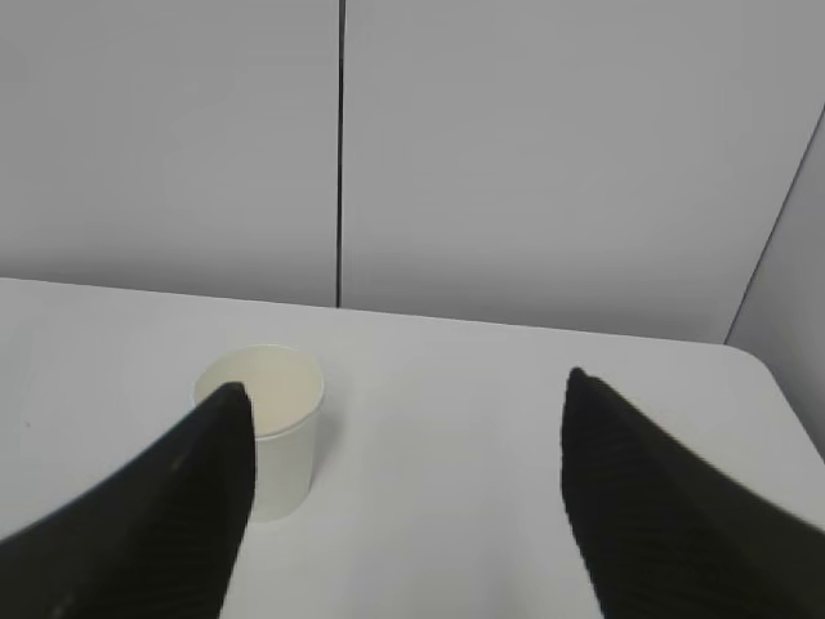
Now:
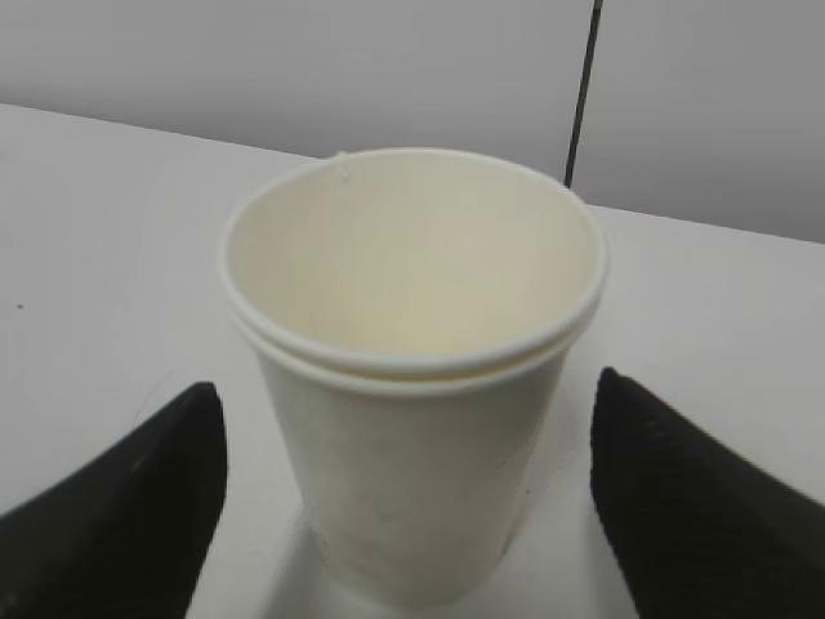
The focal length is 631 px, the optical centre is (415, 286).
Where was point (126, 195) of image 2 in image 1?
[71, 339]
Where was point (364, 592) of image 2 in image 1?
[263, 522]
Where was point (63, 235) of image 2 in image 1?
[42, 373]
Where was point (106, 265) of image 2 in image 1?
[80, 390]
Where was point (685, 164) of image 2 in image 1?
[409, 280]
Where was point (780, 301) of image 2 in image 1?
[443, 364]
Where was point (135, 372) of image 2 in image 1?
[126, 449]
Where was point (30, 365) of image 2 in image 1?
[64, 455]
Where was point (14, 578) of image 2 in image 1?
on the gripper
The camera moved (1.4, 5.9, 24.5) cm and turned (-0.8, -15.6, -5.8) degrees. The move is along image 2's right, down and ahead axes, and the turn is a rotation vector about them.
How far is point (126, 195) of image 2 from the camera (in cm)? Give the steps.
Match in image 1: (71, 339)
Lens distortion: small
Corrected for the turn = (71, 339) rotated by (0.8, 15.6, 5.8) degrees = (267, 302)
Shift in x = 267 - 126 = 141 px
Pixels from centre = 267 - 415 = -148 px
Depth = (focal length × move right - pixels from centre × move ahead) / shift = (631 × 1.4 - (-148) × 24.5) / 141 = (883.4 - (-3626)) / 141 = 4509.4 / 141 = 32.0 cm
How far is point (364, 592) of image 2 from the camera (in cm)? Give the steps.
Match in image 1: (263, 522)
Lens distortion: small
Corrected for the turn = (263, 522) rotated by (0.8, 15.6, 5.8) degrees = (416, 497)
Shift in y = 497 - 592 = -95 px
Pixels from centre = 497 - 286 = 211 px
Depth = (focal length × move down - pixels from centre × move ahead) / shift = (631 × 5.9 - 211 × 24.5) / (-95) = (3722.9 - 5169.5) / (-95) = -1446.6 / (-95) = 15.2 cm
